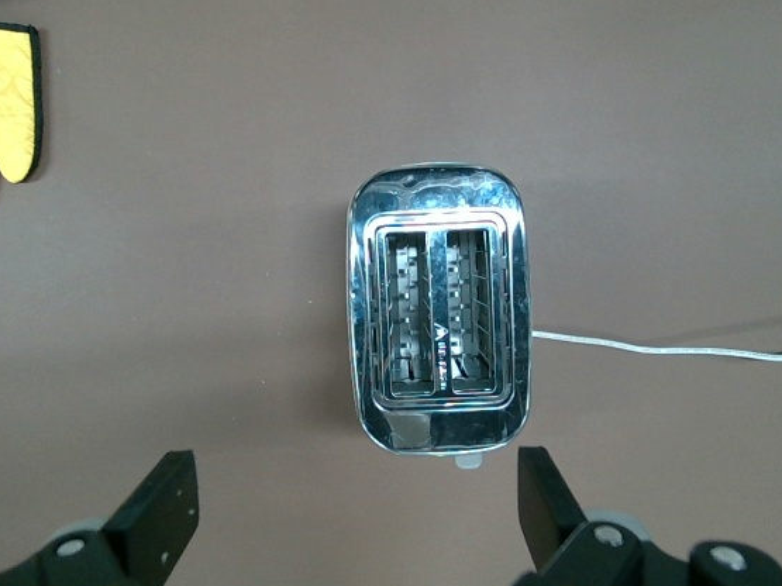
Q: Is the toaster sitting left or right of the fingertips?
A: right
